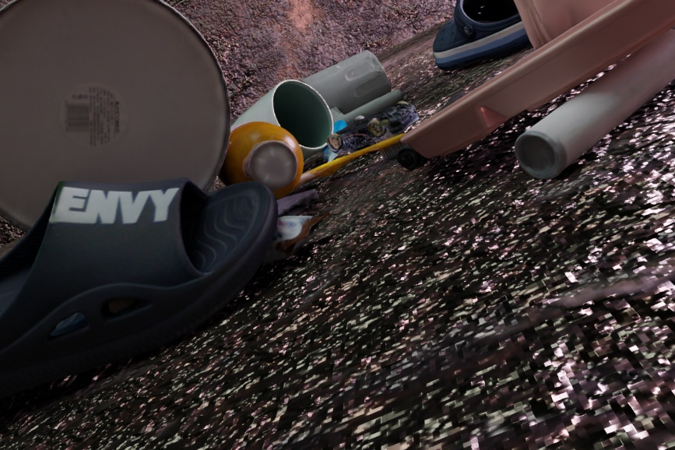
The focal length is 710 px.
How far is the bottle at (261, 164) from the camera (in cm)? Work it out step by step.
Edge pixels: (227, 148), (303, 169)
Real size ~ 6.8 cm
Size in pixels = sqrt((303 - 227)**2 + (169 - 148)**2) = 79 px
Distance = focal length * real size / size in pixels = 710 * 6.8 / 79 = 61.1 cm
